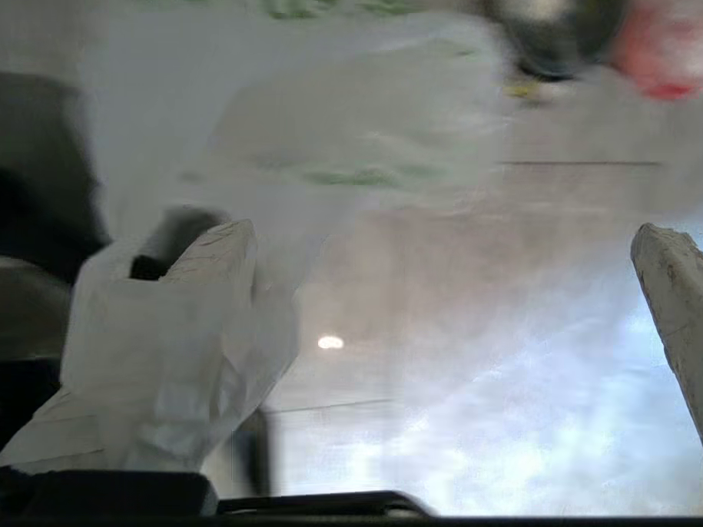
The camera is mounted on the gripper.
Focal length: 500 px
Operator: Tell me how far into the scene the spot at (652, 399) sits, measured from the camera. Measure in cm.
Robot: 91.9 centimetres
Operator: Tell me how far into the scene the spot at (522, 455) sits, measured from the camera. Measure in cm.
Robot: 93.1 centimetres
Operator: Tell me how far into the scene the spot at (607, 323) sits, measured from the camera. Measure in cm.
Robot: 82.3 centimetres
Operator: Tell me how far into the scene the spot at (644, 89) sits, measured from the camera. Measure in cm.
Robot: 61.7 centimetres
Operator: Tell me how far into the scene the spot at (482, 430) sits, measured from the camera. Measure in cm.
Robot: 88.9 centimetres
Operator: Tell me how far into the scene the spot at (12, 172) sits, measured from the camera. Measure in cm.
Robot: 61.8 centimetres
